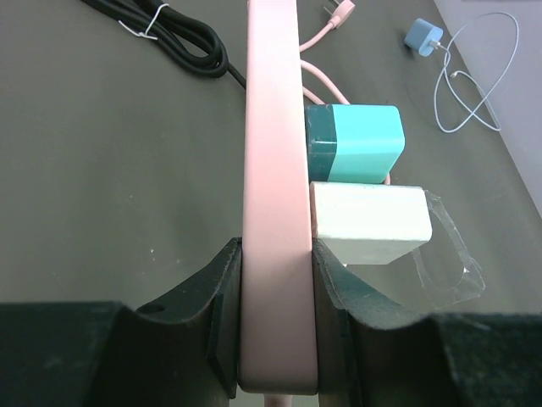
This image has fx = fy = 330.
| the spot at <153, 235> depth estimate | 25.3 centimeters |
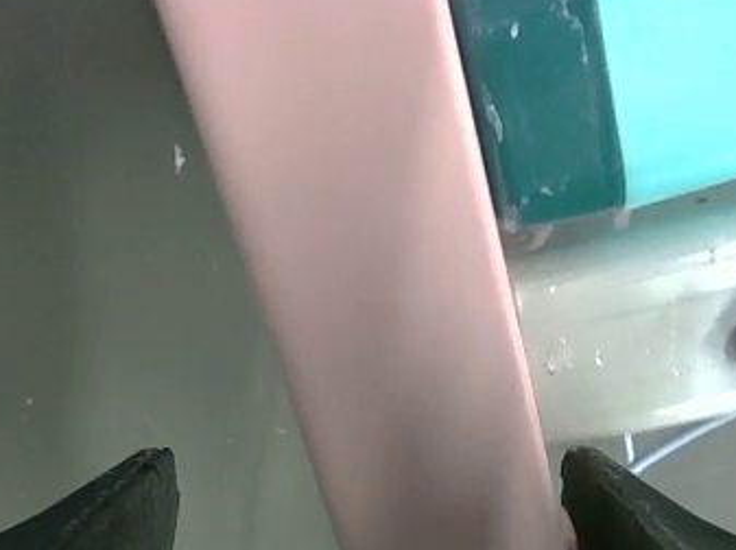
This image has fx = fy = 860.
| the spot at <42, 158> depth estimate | 19.2 centimeters |
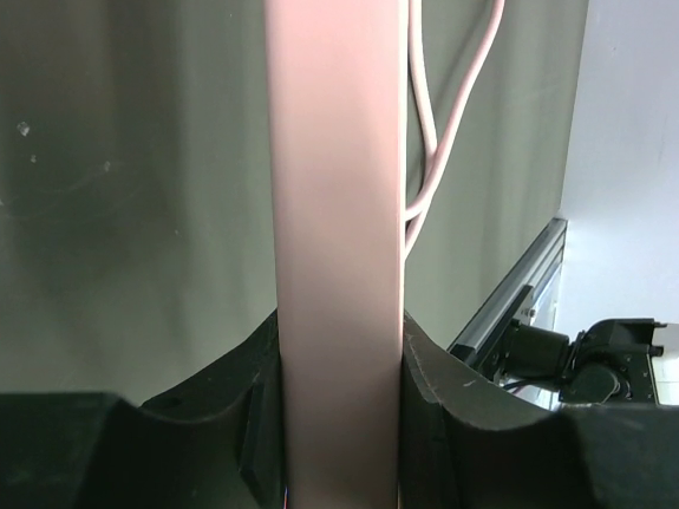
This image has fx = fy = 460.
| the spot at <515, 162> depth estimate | 43.9 centimeters |
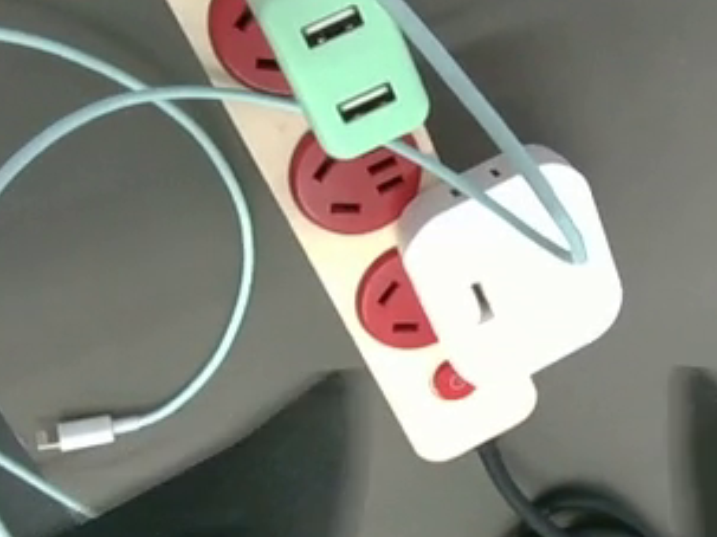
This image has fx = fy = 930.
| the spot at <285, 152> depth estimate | 25.4 centimeters |
